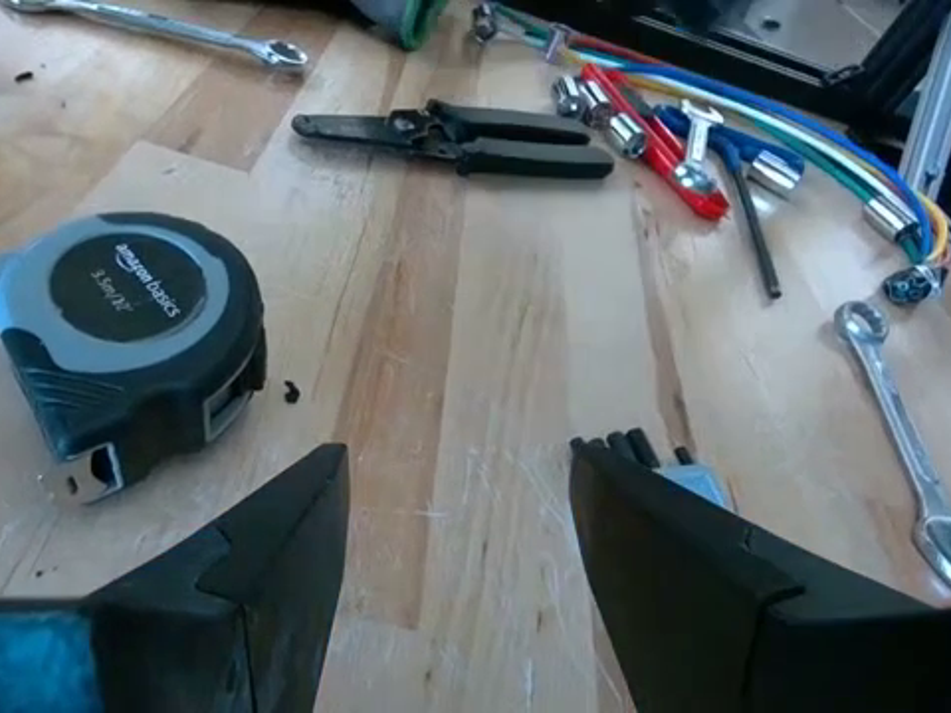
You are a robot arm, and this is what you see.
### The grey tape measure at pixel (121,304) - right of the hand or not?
No.

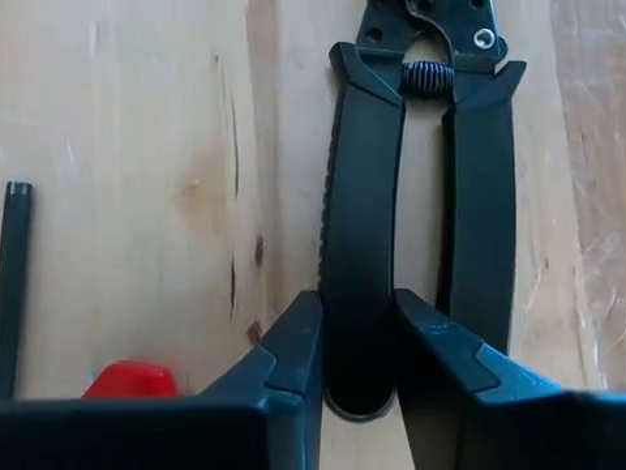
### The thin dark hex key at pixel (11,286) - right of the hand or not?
No.

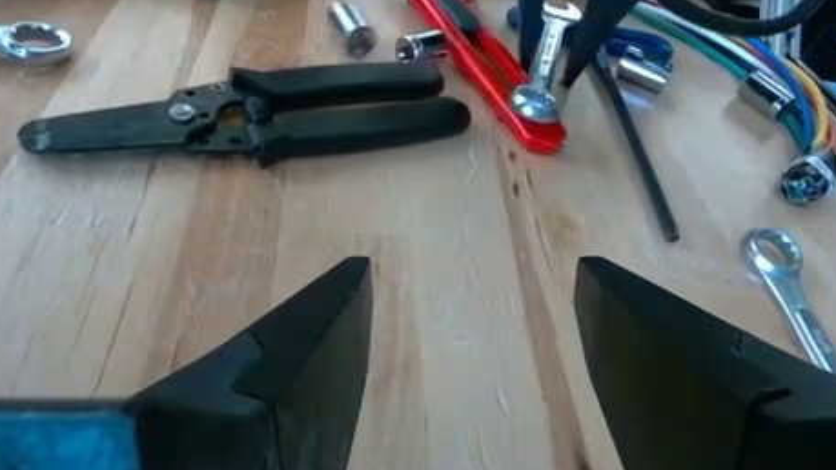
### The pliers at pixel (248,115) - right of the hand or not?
No.

